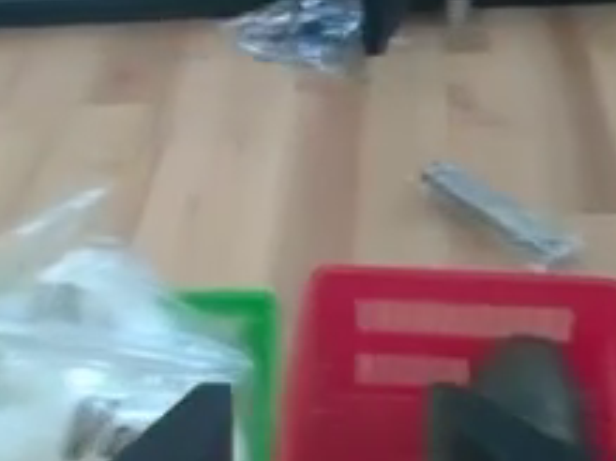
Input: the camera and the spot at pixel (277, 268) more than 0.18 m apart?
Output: Yes
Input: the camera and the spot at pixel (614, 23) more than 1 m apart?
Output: No
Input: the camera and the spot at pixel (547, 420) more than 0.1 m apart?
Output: Yes
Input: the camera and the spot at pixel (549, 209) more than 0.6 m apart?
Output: No
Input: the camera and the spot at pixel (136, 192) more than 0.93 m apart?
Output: No
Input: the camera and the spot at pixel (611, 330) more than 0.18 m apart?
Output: Yes
